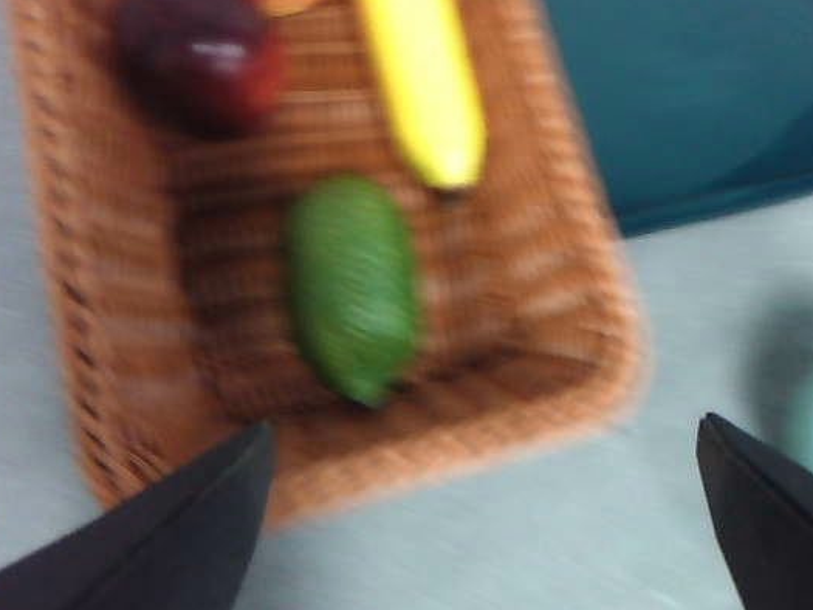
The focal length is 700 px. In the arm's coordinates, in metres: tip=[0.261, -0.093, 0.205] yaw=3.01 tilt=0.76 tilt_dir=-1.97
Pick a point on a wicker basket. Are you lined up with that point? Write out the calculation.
Wicker basket: at (75, 359)
Where the gripper would land, going straight down: (400, 489)
Gap right in the picture ≈ -0.105 m
Gap up in the picture ≈ 0.037 m
Picture right, in the arm's axes = (cos(yaw), sin(yaw)) = (cos(3.01), sin(3.01)) = (-0.991, 0.131)
Picture up, in the arm's axes = (-sin(yaw), cos(yaw)) = (-0.131, -0.991)
Move = gap right · picture right + gap up · picture up = -0.105 · (-0.991, 0.131) + 0.037 · (-0.131, -0.991) = (0.099, -0.050) m
New position = tip + move = (0.261, -0.093) + (0.099, -0.050) = (0.360, -0.143) m
Distance to move = √(0.099² + (-0.050)²) = 0.111 m
Lined up (within 0.02 m)? 0.111 ≥ 0.02, so no
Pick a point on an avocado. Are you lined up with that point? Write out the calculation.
Avocado: at (349, 287)
Where the gripper would land, going straight down: (400, 489)
Gap right in the picture ≈ -0.023 m
Gap up in the picture ≈ 0.069 m
Picture right, in the arm's axes = (cos(yaw), sin(yaw)) = (cos(3.01), sin(3.01)) = (-0.991, 0.131)
Picture up, in the arm's axes = (-sin(yaw), cos(yaw)) = (-0.131, -0.991)
Move = gap right · picture right + gap up · picture up = -0.023 · (-0.991, 0.131) + 0.069 · (-0.131, -0.991) = (0.014, -0.071) m
New position = tip + move = (0.261, -0.093) + (0.014, -0.071) = (0.275, -0.164) m
Distance to move = √(0.014² + (-0.071)²) = 0.072 m
Lined up (within 0.02 m)? 0.072 ≥ 0.02, so no
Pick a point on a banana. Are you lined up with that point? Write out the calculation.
Banana: at (415, 44)
Where the gripper would land, going straight down: (400, 489)
Gap right in the picture ≈ -0.003 m
Gap up in the picture ≈ 0.180 m
Picture right, in the arm's axes = (cos(yaw), sin(yaw)) = (cos(3.01), sin(3.01)) = (-0.991, 0.131)
Picture up, in the arm's axes = (-sin(yaw), cos(yaw)) = (-0.131, -0.991)
Move = gap right · picture right + gap up · picture up = -0.003 · (-0.991, 0.131) + 0.180 · (-0.131, -0.991) = (-0.021, -0.179) m
New position = tip + move = (0.261, -0.093) + (-0.021, -0.179) = (0.240, -0.272) m
Distance to move = √((-0.021)² + (-0.179)²) = 0.180 m
Lined up (within 0.02 m)? 0.180 ≥ 0.02, so no
